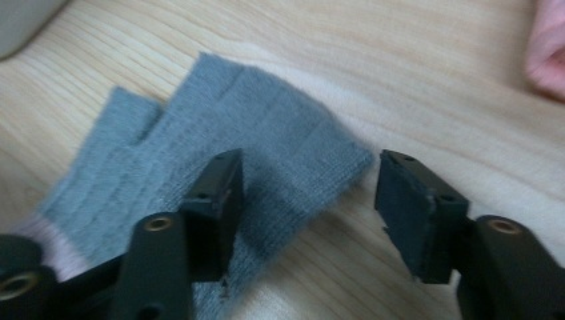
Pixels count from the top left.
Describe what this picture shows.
Two black gripper fingers are on either side of the corner of a crumpled grey-blue cloth on a light wooden surface, with part of something pink at the upper right.
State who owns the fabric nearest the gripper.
Can't tell from the photo
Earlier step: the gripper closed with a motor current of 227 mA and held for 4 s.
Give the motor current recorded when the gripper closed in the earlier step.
227 mA
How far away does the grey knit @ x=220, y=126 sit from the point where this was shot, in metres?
0.118 m
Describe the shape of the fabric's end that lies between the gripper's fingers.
A pointed corner
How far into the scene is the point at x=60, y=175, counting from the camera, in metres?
0.151 m
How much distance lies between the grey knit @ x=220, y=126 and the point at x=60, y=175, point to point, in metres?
0.099 m
